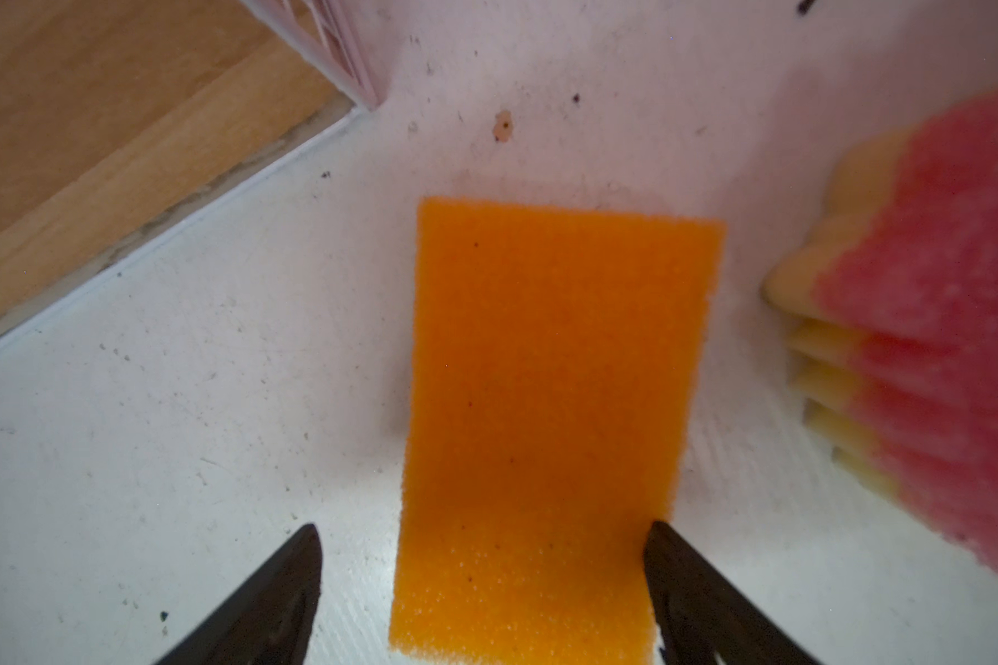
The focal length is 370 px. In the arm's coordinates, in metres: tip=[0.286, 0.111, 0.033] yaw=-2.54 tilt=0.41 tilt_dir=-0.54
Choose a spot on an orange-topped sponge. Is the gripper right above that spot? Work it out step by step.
Orange-topped sponge: pixel (559, 324)
Going straight down, the gripper lands at: (485, 534)
Offset right in the picture: about 0.018 m
Offset up in the picture: about 0.052 m
Picture right, in the arm's axes = (cos(yaw), sin(yaw)) = (cos(-2.54), sin(-2.54)) = (-0.824, -0.566)
Picture up, in the arm's axes = (-sin(yaw), cos(yaw)) = (0.566, -0.824)
Move = offset right * picture right + offset up * picture up = 0.018 * (-0.824, -0.566) + 0.052 * (0.566, -0.824) = (0.015, -0.053) m
Target = tip + move = (0.286, 0.111) + (0.015, -0.053) = (0.301, 0.058) m
Length of the move = sqrt(0.015^2 + (-0.053)^2) = 0.055 m
Lined up (within 0.02 m)? 0.055 >= 0.02, so no
